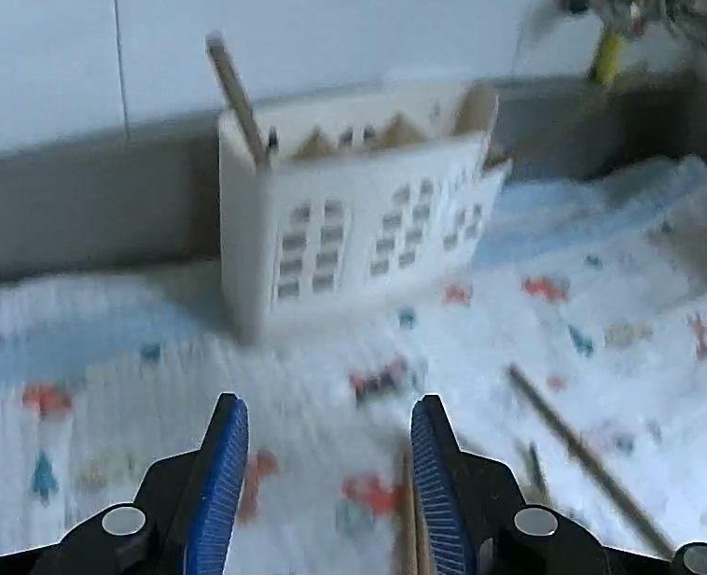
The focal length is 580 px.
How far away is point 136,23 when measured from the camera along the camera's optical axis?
30.0 centimetres

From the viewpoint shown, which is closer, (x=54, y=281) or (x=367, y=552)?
(x=367, y=552)

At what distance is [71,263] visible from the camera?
36.2cm

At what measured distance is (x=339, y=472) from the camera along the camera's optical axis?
31.1cm

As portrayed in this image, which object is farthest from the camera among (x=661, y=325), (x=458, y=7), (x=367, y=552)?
(x=661, y=325)

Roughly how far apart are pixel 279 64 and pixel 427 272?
17.5 centimetres

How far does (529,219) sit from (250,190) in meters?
0.318

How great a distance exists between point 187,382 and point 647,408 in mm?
315

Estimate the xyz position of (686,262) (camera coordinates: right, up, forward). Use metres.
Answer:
(0.326, 0.021, 0.494)

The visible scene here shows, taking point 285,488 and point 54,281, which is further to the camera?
point 54,281

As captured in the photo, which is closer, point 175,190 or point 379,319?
point 175,190

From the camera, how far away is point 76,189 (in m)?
0.331

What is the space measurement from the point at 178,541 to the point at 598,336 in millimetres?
400

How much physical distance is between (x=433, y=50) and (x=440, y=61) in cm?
1.4

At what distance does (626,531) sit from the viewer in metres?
0.298

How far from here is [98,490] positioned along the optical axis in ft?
0.918

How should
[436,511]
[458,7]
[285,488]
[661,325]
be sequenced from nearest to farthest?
[436,511], [285,488], [458,7], [661,325]

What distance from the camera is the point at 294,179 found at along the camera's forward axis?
27.4 centimetres

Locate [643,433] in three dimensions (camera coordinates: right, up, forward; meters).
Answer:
(0.200, -0.102, 0.352)

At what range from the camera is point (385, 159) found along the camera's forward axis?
0.292m

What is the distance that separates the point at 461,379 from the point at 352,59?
23.6cm

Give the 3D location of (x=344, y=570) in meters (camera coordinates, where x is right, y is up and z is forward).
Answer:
(-0.003, -0.146, 0.271)

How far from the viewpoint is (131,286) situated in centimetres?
36.8
